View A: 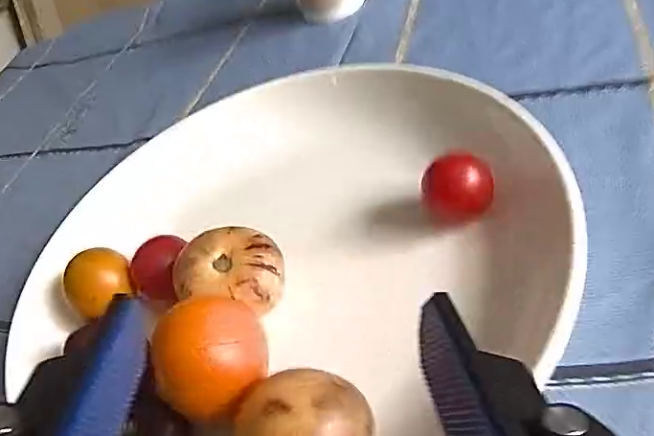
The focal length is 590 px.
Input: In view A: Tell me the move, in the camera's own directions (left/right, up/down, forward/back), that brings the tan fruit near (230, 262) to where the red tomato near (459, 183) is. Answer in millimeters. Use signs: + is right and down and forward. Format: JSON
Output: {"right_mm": 94, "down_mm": -31, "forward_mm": 3}
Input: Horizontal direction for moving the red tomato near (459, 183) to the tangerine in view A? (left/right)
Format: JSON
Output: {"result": "left"}
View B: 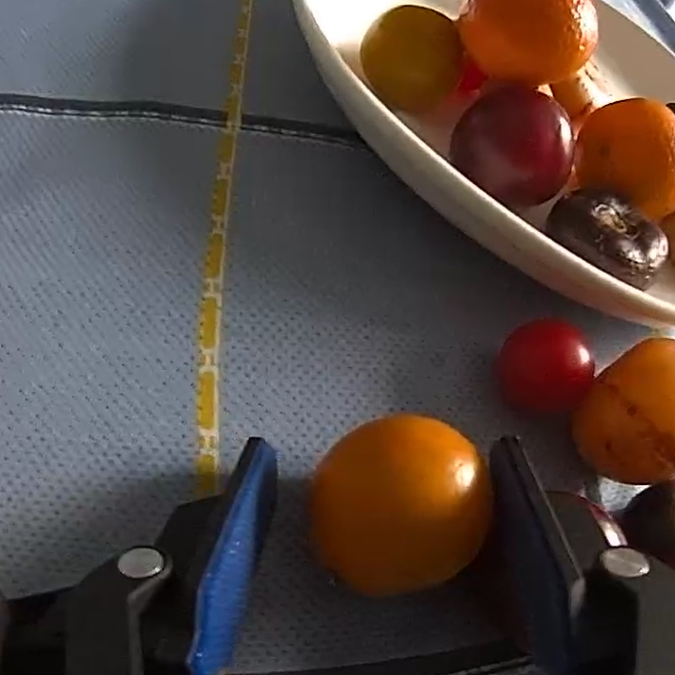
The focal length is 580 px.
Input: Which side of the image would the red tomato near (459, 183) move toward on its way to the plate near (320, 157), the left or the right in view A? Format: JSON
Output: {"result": "left"}
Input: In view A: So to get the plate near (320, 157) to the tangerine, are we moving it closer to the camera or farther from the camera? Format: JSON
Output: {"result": "closer"}
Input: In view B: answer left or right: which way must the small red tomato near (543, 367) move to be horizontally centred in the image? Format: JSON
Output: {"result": "left"}
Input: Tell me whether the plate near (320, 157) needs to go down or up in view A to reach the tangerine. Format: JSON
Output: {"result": "down"}
